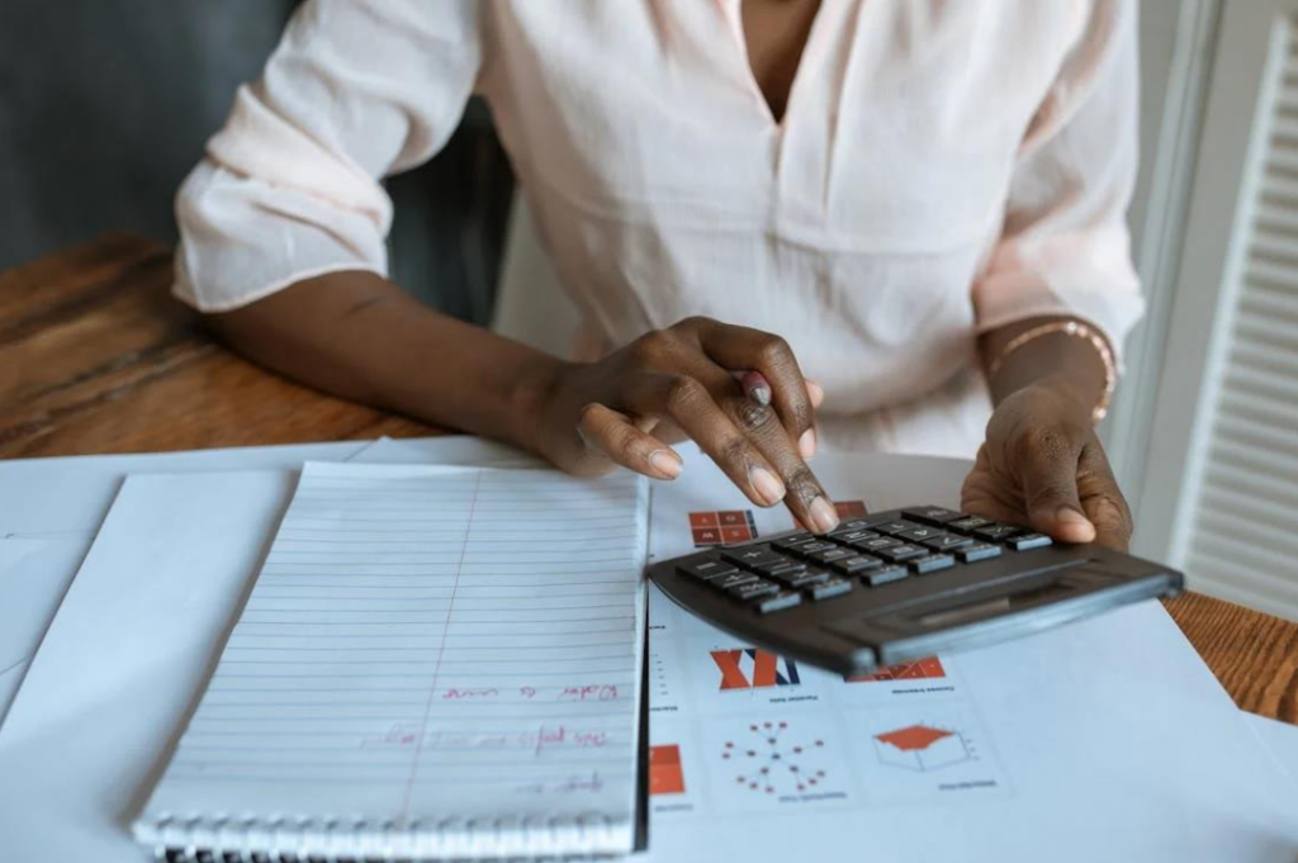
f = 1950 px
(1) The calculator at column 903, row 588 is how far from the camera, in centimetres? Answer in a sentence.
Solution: The z-distance from the camera to the calculator at column 903, row 588 is 67.1 cm.
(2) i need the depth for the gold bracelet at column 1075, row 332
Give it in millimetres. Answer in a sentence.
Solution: The camera sees the gold bracelet at column 1075, row 332 at a depth of 1008 mm.
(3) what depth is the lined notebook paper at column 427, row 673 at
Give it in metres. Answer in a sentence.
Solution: The lined notebook paper at column 427, row 673 sits 0.684 m from the camera.
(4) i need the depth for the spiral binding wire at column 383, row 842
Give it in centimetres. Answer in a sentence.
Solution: The camera is separated from the spiral binding wire at column 383, row 842 by 61.1 cm.
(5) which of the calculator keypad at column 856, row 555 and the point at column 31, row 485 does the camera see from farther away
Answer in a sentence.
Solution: Comparing the calculator keypad at column 856, row 555 with the point at column 31, row 485, the object at greater depth is the point at column 31, row 485.
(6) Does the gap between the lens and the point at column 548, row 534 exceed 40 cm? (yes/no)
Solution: yes
